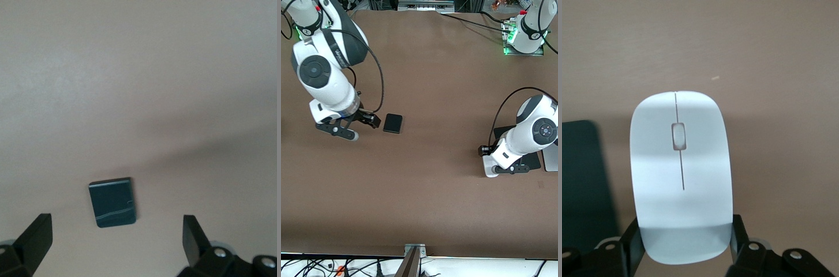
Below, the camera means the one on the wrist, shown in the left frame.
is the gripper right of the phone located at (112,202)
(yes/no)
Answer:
yes
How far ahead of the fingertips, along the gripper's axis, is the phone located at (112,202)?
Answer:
~21.8cm
